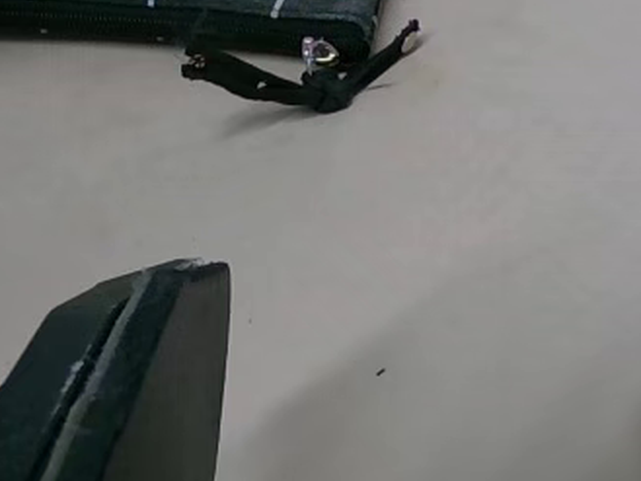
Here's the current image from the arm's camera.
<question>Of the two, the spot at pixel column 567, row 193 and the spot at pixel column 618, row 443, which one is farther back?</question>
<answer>spot at pixel column 567, row 193</answer>
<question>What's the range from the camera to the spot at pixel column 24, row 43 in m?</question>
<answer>0.261</answer>
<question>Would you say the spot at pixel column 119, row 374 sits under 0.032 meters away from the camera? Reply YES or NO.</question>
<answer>NO</answer>
